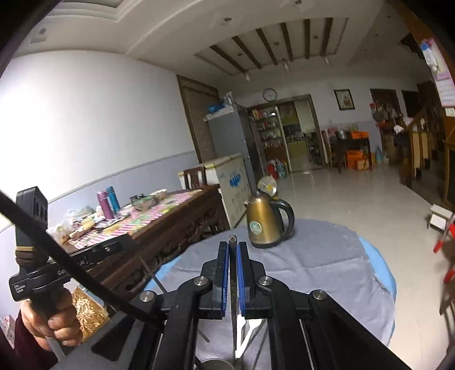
- Determine the 3D coordinates of the kettle in the camera frame, defined as x right, y down, z forward, and express them in metres.
= [0.140, 0.102, 0.673]
